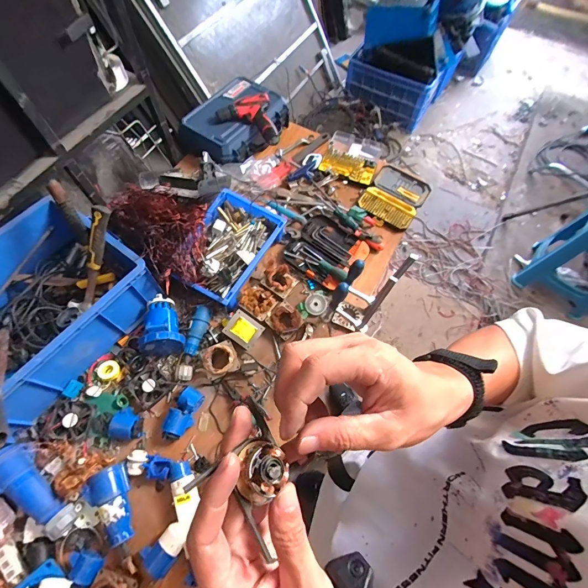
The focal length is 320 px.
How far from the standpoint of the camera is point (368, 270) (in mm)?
1050

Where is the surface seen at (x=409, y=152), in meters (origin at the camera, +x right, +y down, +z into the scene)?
(0.885, -1.079, 2.473)

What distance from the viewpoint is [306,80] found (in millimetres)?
2431

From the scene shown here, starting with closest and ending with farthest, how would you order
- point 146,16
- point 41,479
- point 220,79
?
point 41,479 < point 146,16 < point 220,79

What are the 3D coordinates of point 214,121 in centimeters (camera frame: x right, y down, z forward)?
(-27.0, -58.3, 109.2)

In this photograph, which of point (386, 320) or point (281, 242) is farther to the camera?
point (386, 320)

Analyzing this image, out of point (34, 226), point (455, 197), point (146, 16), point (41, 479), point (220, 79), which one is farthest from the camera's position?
point (455, 197)

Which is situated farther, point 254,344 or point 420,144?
point 420,144

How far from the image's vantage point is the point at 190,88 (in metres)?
1.721

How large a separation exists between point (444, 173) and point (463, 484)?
261.7 cm

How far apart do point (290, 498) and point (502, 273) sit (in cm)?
218.4

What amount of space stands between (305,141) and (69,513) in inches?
49.94

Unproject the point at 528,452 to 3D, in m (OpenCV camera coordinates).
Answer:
(0.187, 0.127, 0.258)

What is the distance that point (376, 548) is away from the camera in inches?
13.41

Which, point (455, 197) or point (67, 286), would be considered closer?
point (67, 286)

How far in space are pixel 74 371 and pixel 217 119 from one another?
88.5 centimetres

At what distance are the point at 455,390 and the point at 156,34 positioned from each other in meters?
2.003

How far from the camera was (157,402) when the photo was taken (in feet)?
2.607

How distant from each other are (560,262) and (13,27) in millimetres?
2395

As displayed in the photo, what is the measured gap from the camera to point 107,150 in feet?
4.258

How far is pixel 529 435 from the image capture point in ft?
0.946

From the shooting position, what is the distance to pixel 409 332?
1715 mm

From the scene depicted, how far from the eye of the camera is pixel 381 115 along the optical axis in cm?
250.8
